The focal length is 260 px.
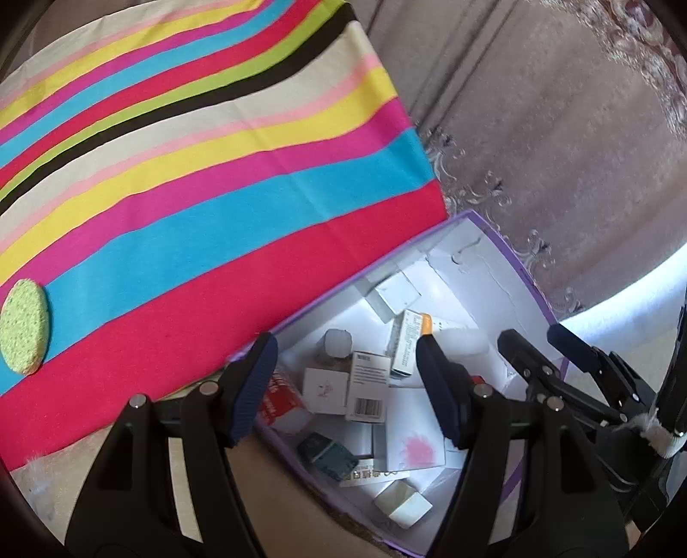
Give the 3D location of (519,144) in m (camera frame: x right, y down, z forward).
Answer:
(0.554, -0.400, 0.647)

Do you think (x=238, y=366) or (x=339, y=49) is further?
(x=339, y=49)

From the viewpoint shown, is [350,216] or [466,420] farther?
[350,216]

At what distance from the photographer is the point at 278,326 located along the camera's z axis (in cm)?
15.9

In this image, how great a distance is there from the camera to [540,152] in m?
0.601

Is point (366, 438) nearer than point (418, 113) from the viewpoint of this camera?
Yes

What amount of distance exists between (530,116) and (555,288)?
0.596 metres

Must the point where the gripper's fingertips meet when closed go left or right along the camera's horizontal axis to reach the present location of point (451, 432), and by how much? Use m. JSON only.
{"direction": "right", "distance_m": 0.034}

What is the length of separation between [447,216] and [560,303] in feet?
2.741

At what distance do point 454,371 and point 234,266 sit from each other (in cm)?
15.4

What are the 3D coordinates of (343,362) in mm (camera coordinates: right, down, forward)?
(-3, 90, 246)

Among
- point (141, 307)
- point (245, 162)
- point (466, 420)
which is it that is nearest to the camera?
point (466, 420)

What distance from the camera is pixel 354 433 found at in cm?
23.1

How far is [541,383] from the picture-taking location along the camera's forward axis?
10.3 cm

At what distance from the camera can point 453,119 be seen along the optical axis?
2.405 ft

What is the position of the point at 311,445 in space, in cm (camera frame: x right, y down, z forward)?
(-3.0, 14.9, 18.7)

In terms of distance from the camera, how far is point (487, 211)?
85.4 cm

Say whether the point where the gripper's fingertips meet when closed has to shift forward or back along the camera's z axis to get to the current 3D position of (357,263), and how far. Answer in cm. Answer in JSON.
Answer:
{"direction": "forward", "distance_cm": 7.9}

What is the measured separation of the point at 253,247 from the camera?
188 millimetres

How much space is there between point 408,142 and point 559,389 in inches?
11.00

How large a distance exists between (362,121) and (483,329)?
0.329 meters

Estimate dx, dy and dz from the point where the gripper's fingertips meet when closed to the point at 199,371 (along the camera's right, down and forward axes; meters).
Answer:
(-0.091, 0.028, 0.007)

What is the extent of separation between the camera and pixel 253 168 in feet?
0.745

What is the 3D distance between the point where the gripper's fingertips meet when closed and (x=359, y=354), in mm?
119

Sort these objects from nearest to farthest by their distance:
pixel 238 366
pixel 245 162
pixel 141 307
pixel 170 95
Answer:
1. pixel 238 366
2. pixel 141 307
3. pixel 245 162
4. pixel 170 95

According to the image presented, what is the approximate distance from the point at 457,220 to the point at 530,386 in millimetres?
206

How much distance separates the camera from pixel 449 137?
77.8cm
